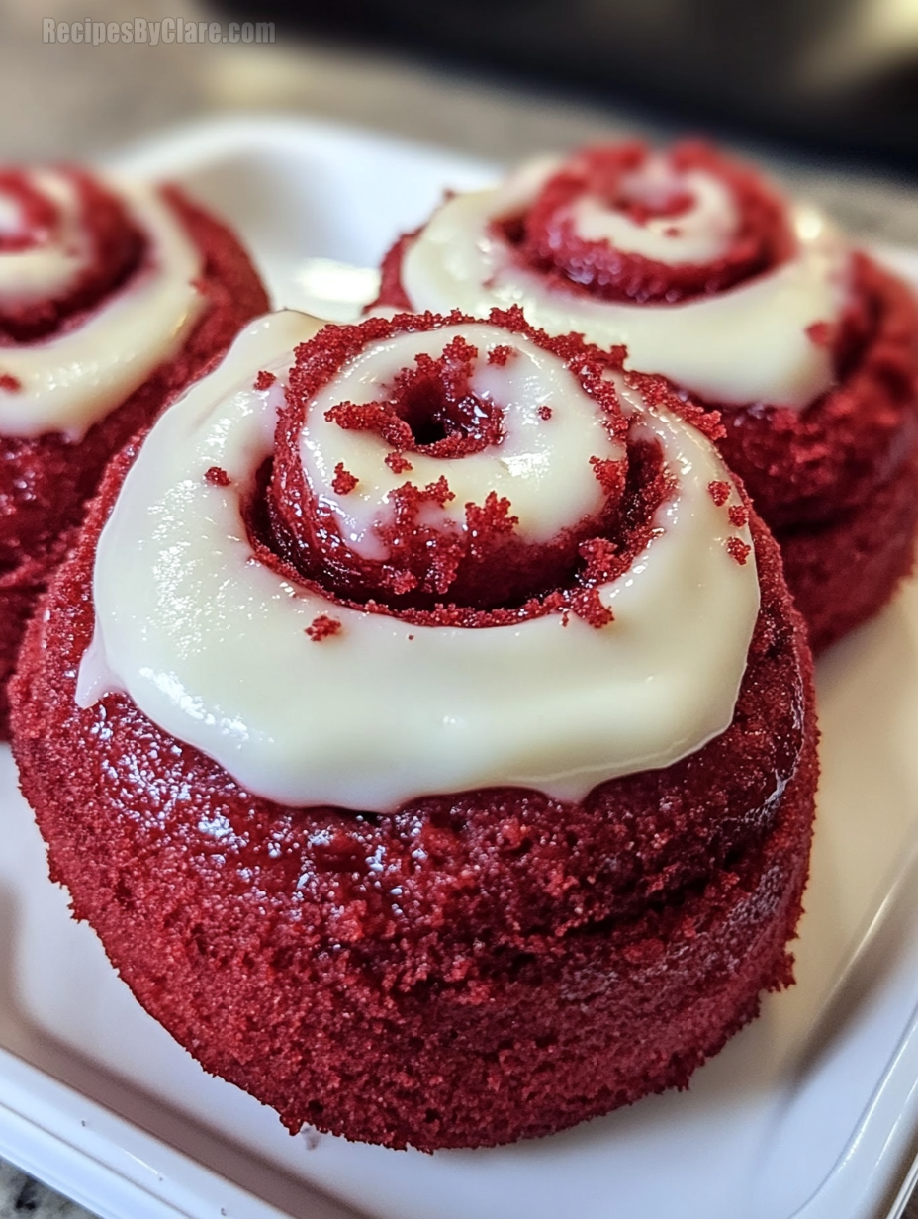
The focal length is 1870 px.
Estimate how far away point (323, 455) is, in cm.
20.0
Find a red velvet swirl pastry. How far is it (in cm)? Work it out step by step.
Position in the image: (426, 731)
Opposite edges: (268, 317), (580, 1115)
Apparent size = sqrt((580 - 268)^2 + (1115 - 317)^2) = 857 px
Actual size ≈ 9.0 cm
Distance from the camera = focal length * actual size / apparent size = 1870 * 9.0 / 857 = 19.6 cm
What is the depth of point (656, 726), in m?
0.19
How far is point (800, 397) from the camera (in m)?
0.25
